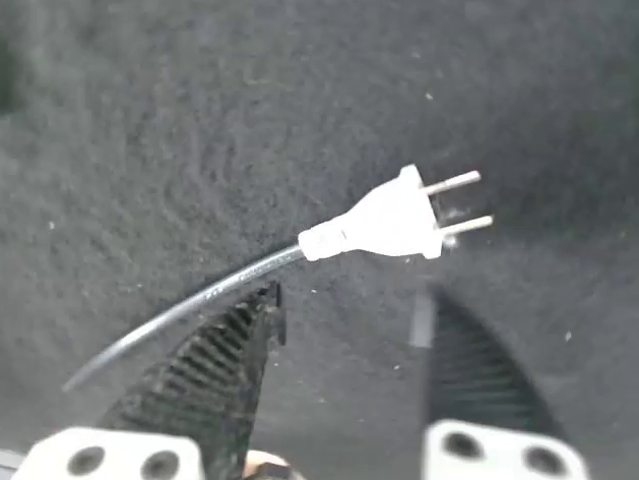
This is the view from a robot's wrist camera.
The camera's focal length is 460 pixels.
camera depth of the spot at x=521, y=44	10.4 cm
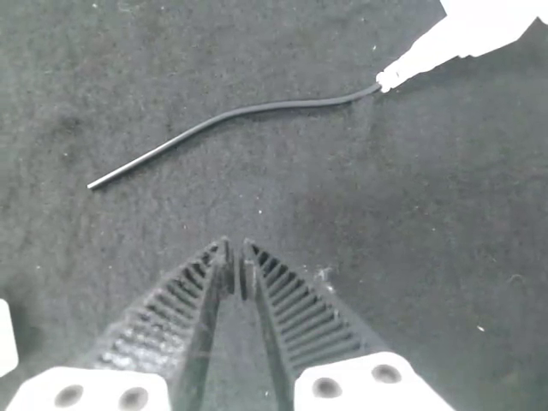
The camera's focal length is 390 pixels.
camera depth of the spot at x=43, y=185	16.7 cm
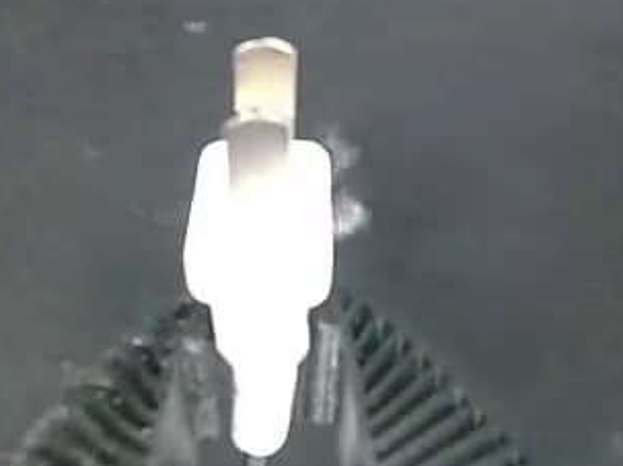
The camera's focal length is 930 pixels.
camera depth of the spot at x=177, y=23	14.5 cm
